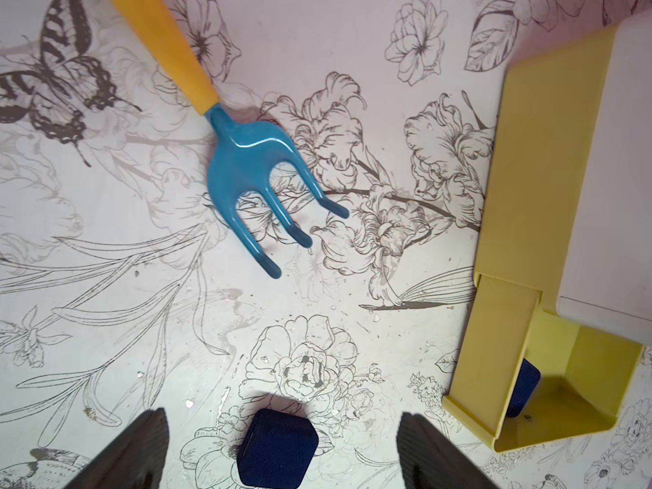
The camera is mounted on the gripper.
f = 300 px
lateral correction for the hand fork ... Left
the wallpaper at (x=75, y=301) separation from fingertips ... 0.177 m
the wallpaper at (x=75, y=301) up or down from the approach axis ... Down
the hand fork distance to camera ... 0.205 m
